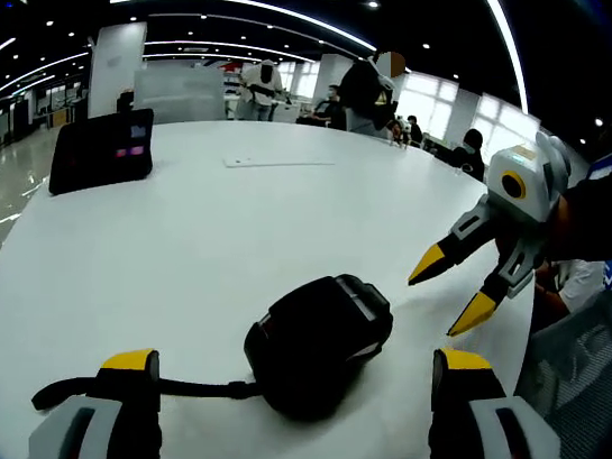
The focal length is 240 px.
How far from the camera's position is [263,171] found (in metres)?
0.475

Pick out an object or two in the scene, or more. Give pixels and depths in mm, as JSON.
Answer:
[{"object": "black strap", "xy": [200, 389], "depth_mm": 119}, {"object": "case", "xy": [322, 342], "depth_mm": 96}]

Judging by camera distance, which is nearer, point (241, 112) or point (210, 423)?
point (210, 423)

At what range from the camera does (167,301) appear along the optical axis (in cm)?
17.6

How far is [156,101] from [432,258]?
1.126 metres

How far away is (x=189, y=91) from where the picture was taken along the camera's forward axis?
869 mm

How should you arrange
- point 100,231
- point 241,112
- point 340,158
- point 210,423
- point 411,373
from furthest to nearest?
point 241,112, point 340,158, point 100,231, point 411,373, point 210,423

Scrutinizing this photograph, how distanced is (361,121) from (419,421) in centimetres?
162.9

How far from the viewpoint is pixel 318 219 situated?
350mm

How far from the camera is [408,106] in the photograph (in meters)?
5.543

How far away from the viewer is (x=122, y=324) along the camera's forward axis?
141 mm

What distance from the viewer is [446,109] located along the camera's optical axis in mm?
4586

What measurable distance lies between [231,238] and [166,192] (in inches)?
6.53

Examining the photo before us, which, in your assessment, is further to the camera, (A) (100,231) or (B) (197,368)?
(A) (100,231)

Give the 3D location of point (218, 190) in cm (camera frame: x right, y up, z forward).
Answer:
(-14.3, 6.6, 36.9)

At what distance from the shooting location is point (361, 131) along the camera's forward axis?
1507 millimetres

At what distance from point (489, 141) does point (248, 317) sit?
5.809m

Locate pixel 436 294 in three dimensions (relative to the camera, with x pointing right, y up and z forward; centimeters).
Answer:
(16.4, -8.0, 25.8)
